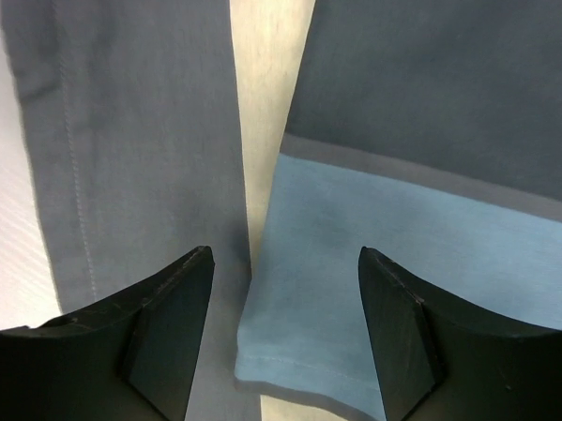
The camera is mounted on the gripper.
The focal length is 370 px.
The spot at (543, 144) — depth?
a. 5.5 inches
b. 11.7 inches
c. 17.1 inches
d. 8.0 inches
a
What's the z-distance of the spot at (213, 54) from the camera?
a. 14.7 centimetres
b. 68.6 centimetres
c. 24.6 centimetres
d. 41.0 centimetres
a
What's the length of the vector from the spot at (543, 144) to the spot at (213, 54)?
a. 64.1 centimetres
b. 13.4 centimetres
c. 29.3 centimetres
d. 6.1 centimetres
b
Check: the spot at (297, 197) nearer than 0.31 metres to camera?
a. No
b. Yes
b
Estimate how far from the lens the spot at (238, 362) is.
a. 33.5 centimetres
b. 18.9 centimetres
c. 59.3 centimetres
b
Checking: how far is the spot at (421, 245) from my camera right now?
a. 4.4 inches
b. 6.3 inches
b
